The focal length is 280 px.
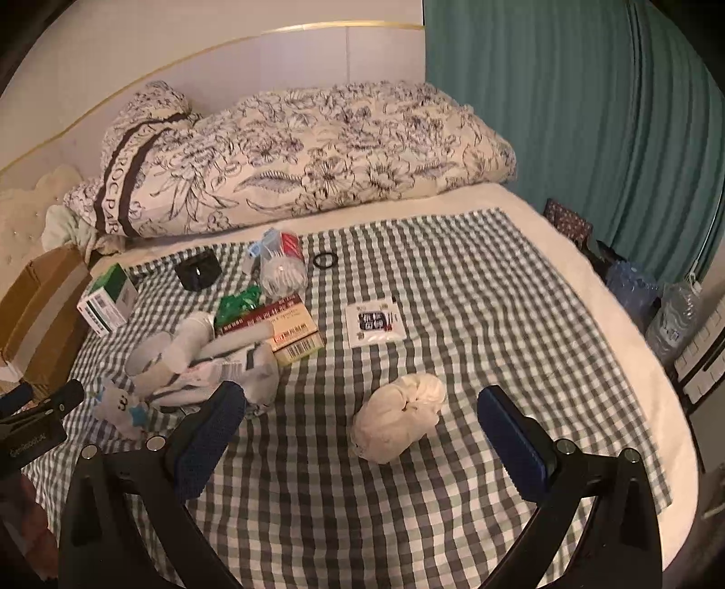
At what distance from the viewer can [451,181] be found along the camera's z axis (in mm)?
577

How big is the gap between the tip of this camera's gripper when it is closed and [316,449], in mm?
137

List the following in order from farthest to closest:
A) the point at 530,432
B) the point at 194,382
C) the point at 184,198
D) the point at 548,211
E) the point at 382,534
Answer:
1. the point at 548,211
2. the point at 184,198
3. the point at 194,382
4. the point at 382,534
5. the point at 530,432

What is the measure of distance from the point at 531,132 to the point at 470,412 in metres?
1.576

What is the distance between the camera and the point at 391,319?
32.7 centimetres

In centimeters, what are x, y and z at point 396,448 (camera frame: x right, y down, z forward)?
(2.6, 10.9, 19.1)

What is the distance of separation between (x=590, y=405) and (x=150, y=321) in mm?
602

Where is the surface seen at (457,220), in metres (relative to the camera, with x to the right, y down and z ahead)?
(0.173, -0.153, 0.473)

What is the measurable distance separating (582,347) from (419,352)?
21.1cm

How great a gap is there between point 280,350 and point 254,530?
180mm

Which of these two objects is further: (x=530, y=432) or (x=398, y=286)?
(x=398, y=286)

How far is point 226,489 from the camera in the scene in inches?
7.36

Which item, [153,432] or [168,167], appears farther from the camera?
[168,167]

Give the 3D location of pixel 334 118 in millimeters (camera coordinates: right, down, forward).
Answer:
(-75, -491, 621)

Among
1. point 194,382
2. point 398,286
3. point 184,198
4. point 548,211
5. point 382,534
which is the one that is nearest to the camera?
point 382,534

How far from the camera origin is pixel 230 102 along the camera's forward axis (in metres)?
0.887

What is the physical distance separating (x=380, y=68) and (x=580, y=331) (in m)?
1.208

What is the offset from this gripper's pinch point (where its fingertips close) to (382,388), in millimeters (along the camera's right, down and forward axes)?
(16, 34, 98)

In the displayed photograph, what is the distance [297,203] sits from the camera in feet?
1.675

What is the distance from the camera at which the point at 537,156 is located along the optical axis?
120.8 centimetres

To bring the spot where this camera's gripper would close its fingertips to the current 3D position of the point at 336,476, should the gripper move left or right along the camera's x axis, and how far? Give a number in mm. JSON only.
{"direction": "left", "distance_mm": 23}

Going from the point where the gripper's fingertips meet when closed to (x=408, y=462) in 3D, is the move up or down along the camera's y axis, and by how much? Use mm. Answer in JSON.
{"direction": "down", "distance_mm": 96}

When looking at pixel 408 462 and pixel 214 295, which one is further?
pixel 214 295

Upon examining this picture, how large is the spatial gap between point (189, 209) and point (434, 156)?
0.537 metres

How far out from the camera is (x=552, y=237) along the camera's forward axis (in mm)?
442

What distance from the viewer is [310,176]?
0.499 metres

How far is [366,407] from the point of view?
218mm
